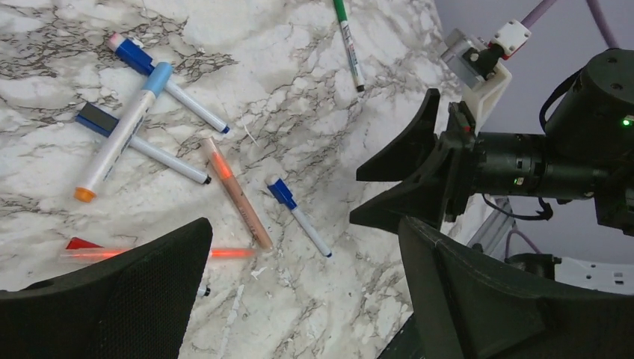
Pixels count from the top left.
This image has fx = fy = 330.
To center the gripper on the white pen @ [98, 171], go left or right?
left
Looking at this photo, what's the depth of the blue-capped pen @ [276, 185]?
32.4 cm
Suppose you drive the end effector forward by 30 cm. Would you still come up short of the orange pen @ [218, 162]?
no
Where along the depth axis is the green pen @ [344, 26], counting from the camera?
45.5 cm
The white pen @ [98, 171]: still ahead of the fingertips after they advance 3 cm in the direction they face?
yes
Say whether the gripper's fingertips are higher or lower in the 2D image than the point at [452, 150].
lower
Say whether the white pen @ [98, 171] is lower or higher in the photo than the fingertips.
higher
